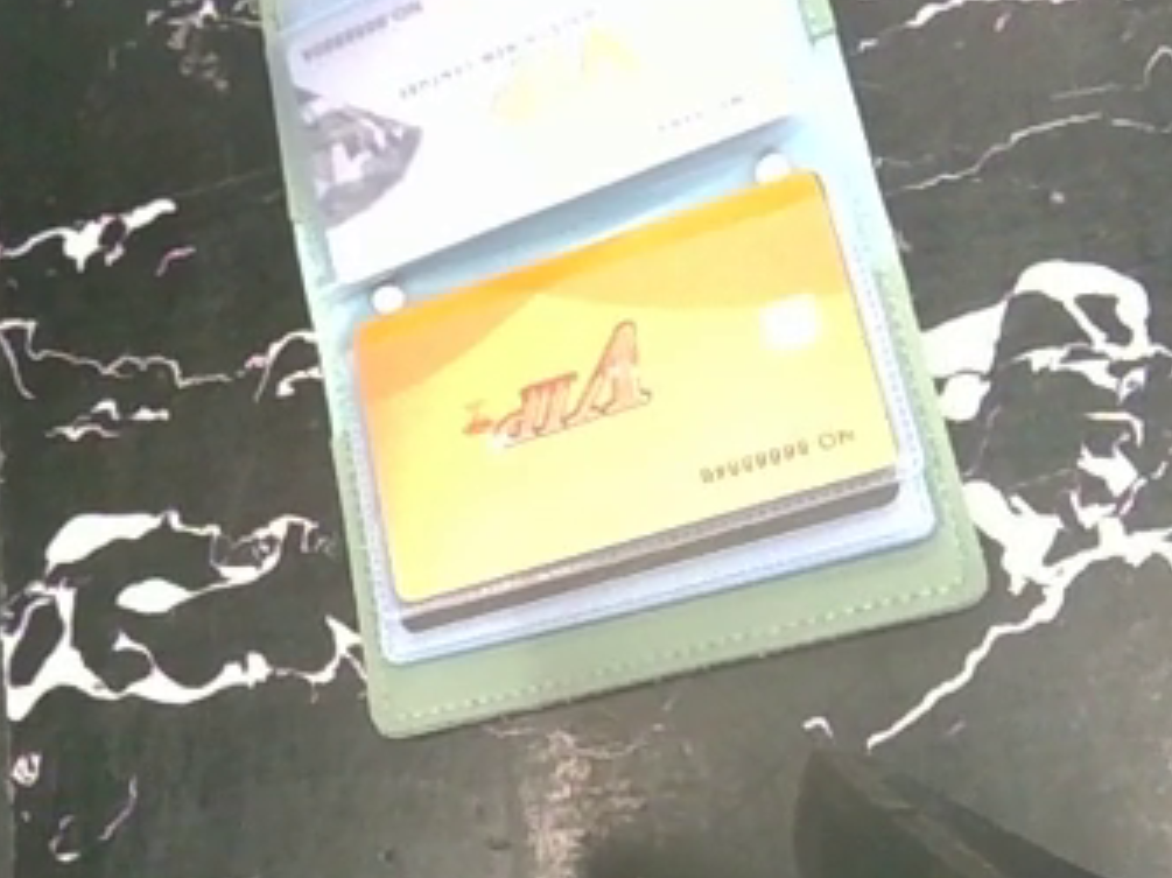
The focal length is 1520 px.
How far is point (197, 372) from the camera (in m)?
0.300
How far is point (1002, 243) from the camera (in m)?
0.247
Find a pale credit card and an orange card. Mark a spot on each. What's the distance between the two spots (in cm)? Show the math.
Pale credit card: at (565, 50), depth ~ 27.2 cm
Orange card: at (627, 407), depth ~ 25.6 cm
Gap across the image ~ 6.7 cm
Depth gap = 27.2 - 25.6 = 1.6 cm
Total distance = sqrt(gap across the image**2 + depth gap**2) = sqrt(6.7**2 + 1.6**2) = 6.9 cm
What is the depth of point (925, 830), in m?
0.116
